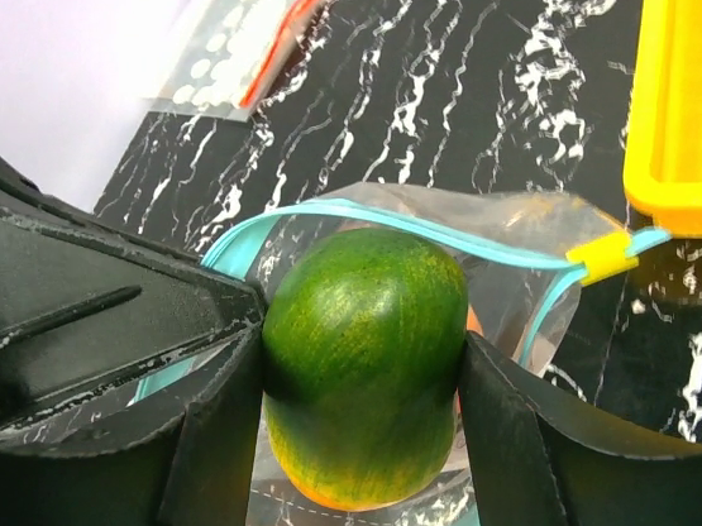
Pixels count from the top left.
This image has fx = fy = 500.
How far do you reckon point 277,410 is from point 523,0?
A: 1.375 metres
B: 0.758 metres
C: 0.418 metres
C

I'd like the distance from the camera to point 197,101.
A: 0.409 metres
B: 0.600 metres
B

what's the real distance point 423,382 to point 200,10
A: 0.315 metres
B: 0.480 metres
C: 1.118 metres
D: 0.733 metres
D

